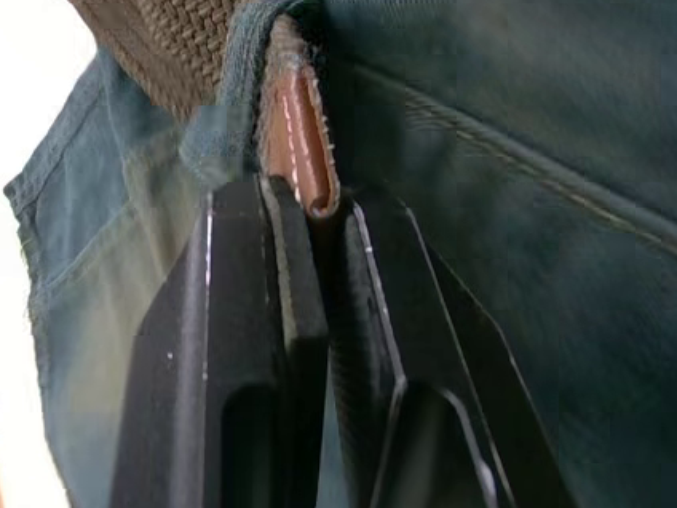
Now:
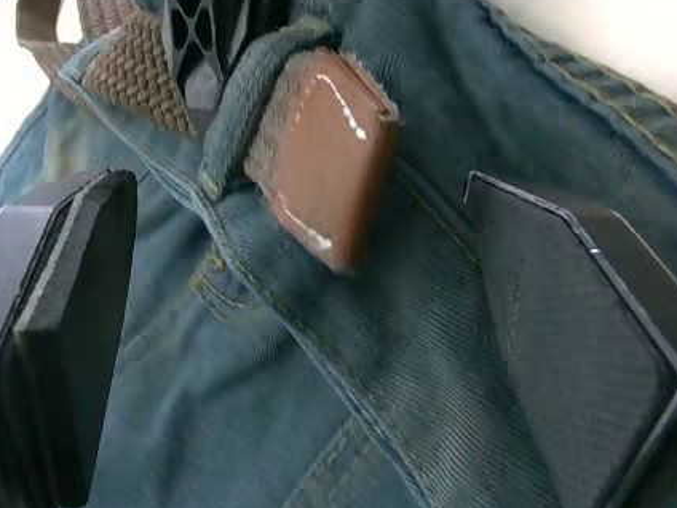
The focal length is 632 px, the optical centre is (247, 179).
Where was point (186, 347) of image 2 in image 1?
hidden
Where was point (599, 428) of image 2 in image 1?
on the gripper
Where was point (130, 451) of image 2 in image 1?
hidden
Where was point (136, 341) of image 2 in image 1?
hidden
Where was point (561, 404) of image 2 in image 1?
on the gripper
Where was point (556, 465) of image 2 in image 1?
on the gripper
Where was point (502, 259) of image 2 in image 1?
on the gripper
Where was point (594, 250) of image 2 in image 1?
on the gripper
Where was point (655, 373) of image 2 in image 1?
on the gripper
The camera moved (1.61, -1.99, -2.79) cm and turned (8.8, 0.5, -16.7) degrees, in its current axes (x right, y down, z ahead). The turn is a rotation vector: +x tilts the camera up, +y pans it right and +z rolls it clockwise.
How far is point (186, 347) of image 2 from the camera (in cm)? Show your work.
Same point in image 1: hidden, so can't triangulate
Depth ≈ 21.1 cm
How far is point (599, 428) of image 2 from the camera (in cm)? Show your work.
Same point in image 1: it moves with the camera, so can't triangulate
Depth ≈ 6.6 cm
